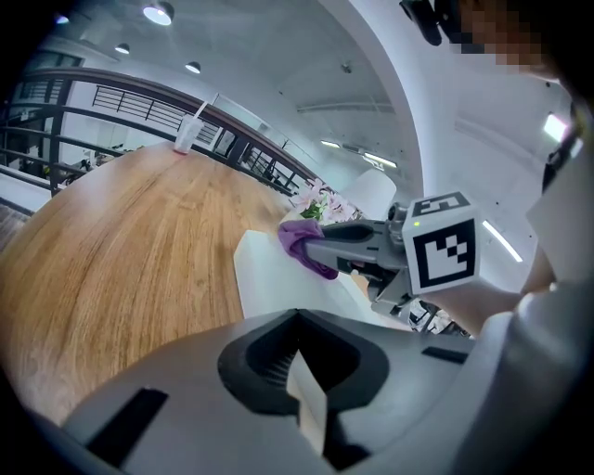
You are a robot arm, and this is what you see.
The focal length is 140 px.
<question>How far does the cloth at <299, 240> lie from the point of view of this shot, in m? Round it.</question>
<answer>0.19 m</answer>
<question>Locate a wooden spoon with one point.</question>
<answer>not found</answer>
